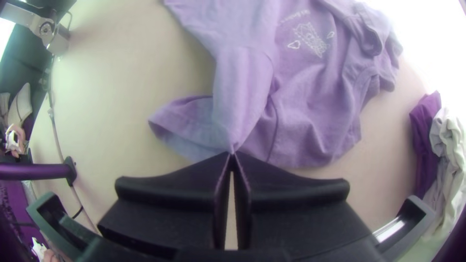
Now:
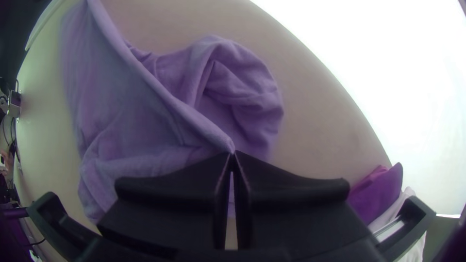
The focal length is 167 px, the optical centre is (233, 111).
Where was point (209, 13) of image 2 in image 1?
out of view
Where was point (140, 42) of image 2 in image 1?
out of view
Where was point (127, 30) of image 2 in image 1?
out of view
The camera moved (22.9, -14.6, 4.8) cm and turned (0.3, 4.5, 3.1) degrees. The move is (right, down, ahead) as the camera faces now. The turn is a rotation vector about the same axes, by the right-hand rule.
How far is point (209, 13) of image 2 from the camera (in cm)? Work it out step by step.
In image 1: out of view, so can't triangulate
Depth by eye ≈ 21.0 cm
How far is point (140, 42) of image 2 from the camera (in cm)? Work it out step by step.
In image 1: out of view, so can't triangulate
Depth by eye ≈ 20.0 cm
